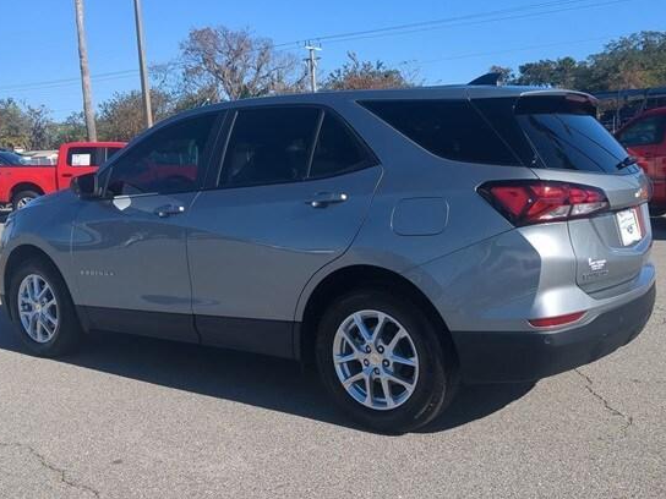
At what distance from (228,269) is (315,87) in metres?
43.3

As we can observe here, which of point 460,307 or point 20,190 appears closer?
point 460,307

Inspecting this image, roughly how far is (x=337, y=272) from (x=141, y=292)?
5.38 feet

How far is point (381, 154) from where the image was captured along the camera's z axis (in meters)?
4.24

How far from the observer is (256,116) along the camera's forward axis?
4890 millimetres

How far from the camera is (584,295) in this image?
3.87m

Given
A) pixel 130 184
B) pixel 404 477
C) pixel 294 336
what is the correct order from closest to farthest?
pixel 404 477 < pixel 294 336 < pixel 130 184

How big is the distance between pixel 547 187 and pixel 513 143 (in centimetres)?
31

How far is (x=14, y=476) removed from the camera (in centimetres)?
391

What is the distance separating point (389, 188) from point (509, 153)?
65cm

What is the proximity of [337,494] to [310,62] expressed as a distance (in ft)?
156

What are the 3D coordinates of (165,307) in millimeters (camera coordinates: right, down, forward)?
(-1106, 385, 5112)

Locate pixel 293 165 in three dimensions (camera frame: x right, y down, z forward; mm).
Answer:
(-236, -497, 4601)

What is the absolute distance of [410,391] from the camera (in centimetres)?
411

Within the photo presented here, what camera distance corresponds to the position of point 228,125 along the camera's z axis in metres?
4.98

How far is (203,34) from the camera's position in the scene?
48.0m

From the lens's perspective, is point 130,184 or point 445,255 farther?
point 130,184

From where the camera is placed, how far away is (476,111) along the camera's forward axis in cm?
408

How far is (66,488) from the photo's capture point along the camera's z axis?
3746 millimetres

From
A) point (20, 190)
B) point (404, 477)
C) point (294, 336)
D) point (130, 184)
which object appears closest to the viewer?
point (404, 477)

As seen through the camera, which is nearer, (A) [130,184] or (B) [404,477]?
(B) [404,477]

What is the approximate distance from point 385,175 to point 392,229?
0.32 metres

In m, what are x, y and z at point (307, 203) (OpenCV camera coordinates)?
(-0.14, -0.26, 4.40)
